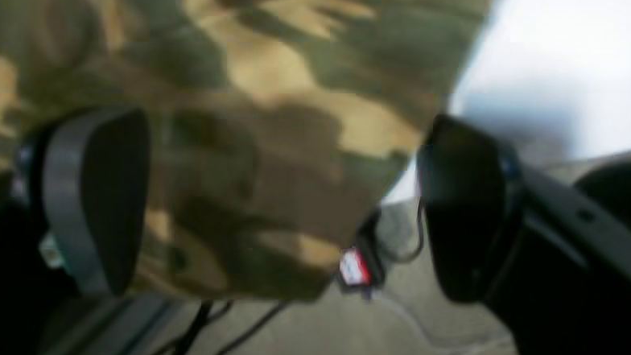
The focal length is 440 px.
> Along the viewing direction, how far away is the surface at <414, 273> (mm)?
946 mm
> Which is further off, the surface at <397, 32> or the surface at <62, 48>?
the surface at <62, 48>
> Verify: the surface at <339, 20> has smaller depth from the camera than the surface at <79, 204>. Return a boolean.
false
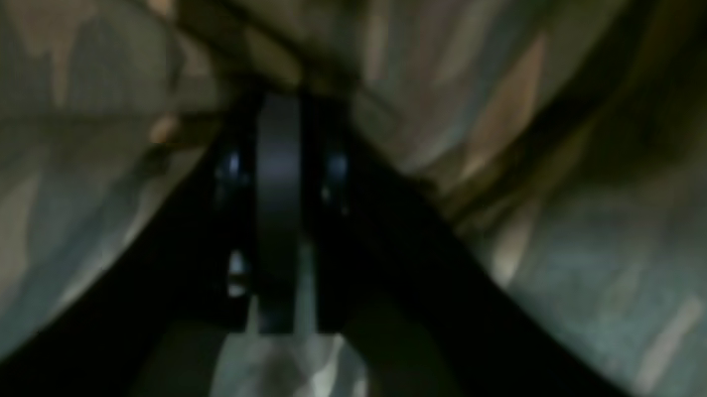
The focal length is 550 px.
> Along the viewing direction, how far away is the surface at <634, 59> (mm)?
113 mm
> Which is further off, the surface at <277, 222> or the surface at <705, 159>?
the surface at <705, 159>
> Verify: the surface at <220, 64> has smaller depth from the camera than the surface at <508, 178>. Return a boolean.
true
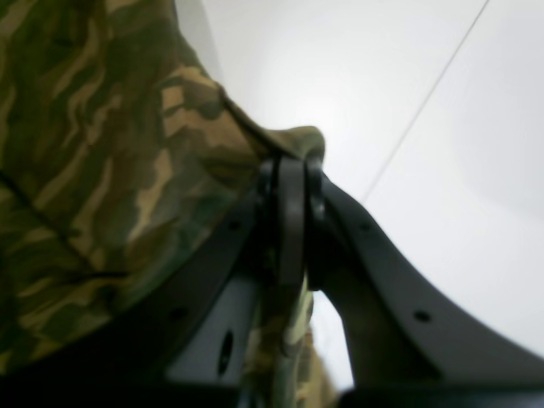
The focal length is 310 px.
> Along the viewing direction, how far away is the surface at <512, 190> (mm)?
260 mm
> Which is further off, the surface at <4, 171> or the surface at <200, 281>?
the surface at <4, 171>
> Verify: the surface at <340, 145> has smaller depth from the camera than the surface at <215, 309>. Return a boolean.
false
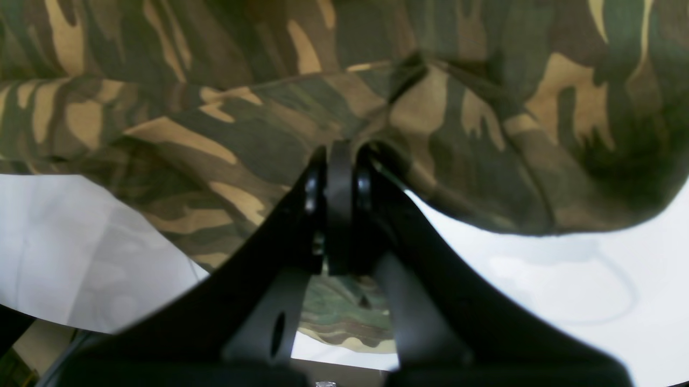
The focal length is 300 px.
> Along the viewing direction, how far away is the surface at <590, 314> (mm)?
160 mm
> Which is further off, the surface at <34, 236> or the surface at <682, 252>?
the surface at <34, 236>
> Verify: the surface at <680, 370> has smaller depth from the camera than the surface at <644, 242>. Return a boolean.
false
